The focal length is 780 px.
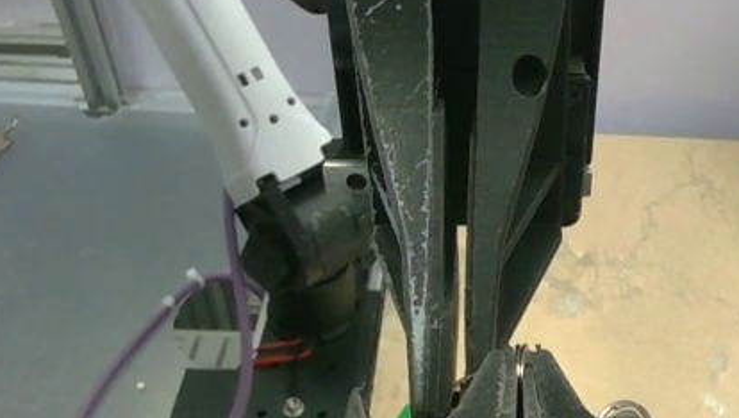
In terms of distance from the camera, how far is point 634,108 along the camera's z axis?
0.774 m

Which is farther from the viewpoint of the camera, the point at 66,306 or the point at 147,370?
the point at 66,306

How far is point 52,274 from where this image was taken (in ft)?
2.199

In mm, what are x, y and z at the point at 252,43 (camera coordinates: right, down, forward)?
(-69, -103, 504)

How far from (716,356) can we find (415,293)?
0.474 meters

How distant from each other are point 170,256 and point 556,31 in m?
0.549

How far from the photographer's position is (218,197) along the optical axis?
72.5 cm

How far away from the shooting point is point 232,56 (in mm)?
497

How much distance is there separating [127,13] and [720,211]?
59.5 cm

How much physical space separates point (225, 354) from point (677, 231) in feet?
1.281

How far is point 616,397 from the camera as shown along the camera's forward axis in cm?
54.2

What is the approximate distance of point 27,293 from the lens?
65.5 cm

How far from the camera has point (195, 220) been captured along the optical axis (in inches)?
27.77

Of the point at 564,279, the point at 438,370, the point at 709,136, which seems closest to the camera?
the point at 438,370

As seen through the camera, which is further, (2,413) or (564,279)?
(564,279)

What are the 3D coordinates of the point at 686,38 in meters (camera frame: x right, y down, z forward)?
(0.309, -0.168, 0.715)

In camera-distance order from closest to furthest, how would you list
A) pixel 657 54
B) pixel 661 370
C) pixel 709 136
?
1. pixel 661 370
2. pixel 657 54
3. pixel 709 136

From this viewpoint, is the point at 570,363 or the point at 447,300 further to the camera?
the point at 570,363

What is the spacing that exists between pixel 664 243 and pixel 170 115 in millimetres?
498

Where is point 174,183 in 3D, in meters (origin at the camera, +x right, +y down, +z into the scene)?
(-0.169, -0.023, 0.743)

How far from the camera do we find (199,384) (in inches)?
22.72

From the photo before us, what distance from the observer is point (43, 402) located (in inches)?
22.79

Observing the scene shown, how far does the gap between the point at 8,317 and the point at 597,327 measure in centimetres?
44.3
